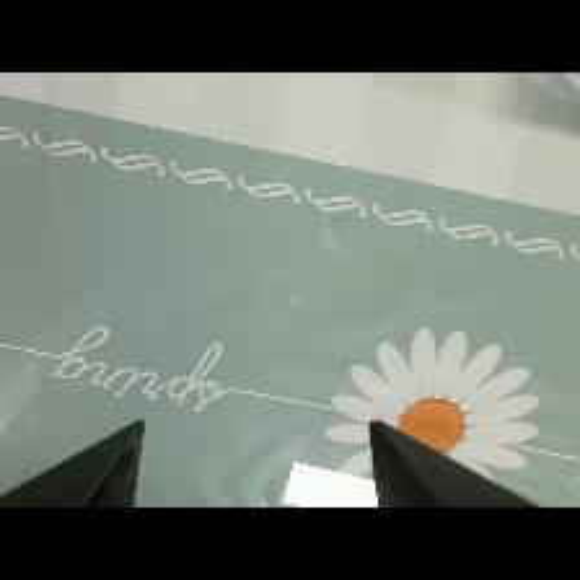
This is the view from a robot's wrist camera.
Q: What's the distance to point [265, 356] from the camera position?
A: 342 mm
Q: What's the distance to point [161, 345] from the camera position?
A: 344 mm
Q: What's the distance to point [190, 457] from the camera position?
A: 368 mm
Q: What's the distance to point [42, 462] from the camera position?
A: 377 mm
Q: What's the distance to point [255, 218] from the camera position?
A: 317 mm
Q: What's the distance to point [84, 306] from the camera position?
A: 340 mm
